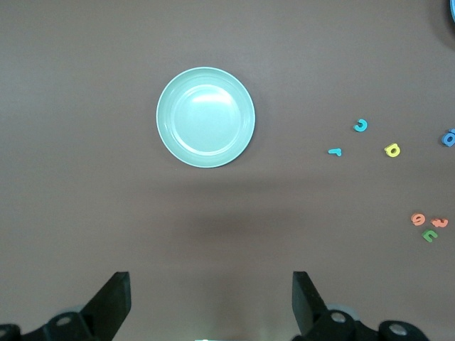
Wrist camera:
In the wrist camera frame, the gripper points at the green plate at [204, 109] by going up.
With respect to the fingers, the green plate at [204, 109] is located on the left.
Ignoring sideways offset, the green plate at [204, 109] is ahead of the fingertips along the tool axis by sixteen inches.
